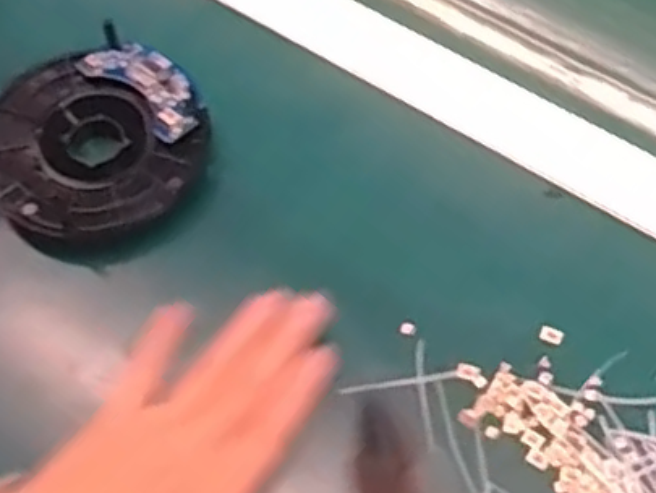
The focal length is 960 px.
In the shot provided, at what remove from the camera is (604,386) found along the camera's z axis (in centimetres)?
39.7

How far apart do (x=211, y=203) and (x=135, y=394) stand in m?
0.102

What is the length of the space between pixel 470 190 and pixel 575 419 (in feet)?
0.385

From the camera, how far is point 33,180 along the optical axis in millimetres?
430

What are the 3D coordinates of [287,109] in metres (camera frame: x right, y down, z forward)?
(-0.020, -0.068, 0.475)

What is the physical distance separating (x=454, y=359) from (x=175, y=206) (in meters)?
0.143

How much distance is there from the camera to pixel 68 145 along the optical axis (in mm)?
445

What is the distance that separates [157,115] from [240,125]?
0.048 m

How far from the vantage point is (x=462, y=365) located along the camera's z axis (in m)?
0.401

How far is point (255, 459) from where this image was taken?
36.7 cm

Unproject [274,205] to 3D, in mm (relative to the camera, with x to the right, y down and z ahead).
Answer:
(-25, -19, 446)

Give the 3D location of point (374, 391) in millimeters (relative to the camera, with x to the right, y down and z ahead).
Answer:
(19, 60, 393)

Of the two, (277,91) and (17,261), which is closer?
(17,261)

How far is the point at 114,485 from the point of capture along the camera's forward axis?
0.349 m

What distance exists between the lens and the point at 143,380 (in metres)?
0.388

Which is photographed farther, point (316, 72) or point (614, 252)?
point (316, 72)

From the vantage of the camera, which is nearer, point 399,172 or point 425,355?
point 425,355

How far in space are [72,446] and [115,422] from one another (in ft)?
0.062

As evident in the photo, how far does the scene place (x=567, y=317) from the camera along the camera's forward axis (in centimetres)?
41.4

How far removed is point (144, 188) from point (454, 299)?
0.146 meters

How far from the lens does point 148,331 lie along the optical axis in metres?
0.400
